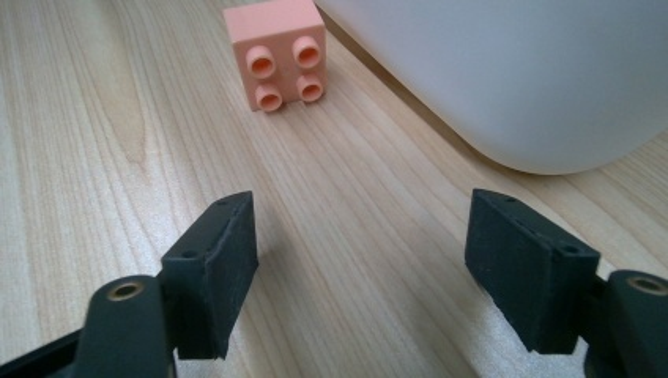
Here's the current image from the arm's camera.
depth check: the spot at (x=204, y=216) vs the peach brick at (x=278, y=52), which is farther The peach brick at (x=278, y=52).
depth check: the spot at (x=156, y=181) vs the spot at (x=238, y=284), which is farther The spot at (x=156, y=181).
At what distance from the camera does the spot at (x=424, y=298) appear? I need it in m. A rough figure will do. 0.10 metres.
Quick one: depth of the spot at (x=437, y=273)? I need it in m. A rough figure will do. 0.10 metres.
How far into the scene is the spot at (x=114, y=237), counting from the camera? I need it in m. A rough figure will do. 0.11 metres.
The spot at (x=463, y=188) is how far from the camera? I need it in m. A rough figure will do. 0.12 metres.
